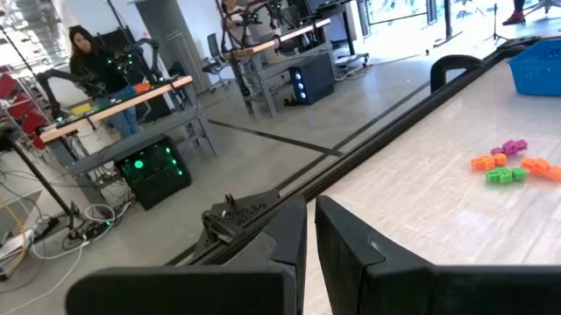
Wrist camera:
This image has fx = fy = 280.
Compare the depth of the point at x=426, y=220 and the point at x=532, y=14; which is closer to the camera?

point at x=426, y=220

Is the camera more than 0.8 ft away from the point at x=378, y=159? Answer yes or no.

Yes

Need depth of the point at x=538, y=51 from the camera. (Unit: feet) Number only.

1.5

Measure the straight-line distance from the point at x=532, y=14 to the point at x=378, y=159. (Unit: feet) Number only.

12.3

How far back from the lens is the point at x=202, y=56, in feet? Number only.

13.5

